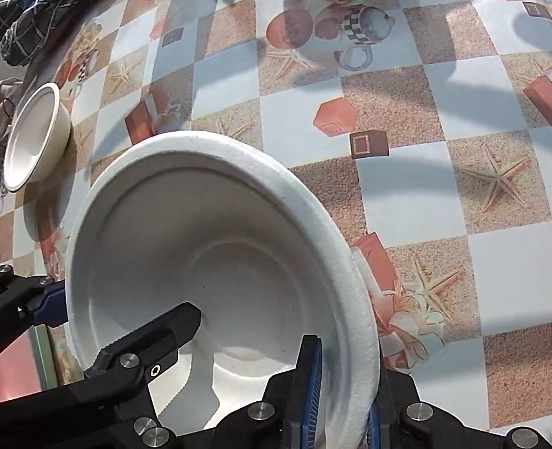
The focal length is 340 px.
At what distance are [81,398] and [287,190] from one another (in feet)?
0.275

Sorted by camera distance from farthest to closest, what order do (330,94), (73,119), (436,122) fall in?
(73,119), (330,94), (436,122)

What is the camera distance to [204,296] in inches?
5.83

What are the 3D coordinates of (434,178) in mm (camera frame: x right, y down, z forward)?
(101, -32, 203)

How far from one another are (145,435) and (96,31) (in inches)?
19.87

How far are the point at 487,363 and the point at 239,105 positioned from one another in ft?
0.848

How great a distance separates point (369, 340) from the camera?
7.7 cm

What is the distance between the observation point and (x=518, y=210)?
0.584 ft

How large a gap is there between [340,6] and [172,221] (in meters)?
0.239

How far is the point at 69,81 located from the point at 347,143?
1.286 feet

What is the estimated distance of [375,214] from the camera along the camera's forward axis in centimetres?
21.2

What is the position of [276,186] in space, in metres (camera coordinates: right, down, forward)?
(0.000, -0.009, 0.085)

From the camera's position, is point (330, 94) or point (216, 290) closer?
point (216, 290)

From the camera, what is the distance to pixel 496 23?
0.199 metres

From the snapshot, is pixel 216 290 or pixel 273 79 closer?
pixel 216 290

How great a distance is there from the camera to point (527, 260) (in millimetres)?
171

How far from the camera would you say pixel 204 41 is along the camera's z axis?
0.294 meters

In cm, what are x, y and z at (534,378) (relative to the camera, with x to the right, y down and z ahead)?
(16.0, 9.6, 15.4)

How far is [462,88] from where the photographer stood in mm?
205

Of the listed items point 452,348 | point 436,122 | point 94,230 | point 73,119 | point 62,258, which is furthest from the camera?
point 73,119

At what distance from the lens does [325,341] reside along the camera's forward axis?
0.380 ft

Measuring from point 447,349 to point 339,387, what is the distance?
0.131 metres
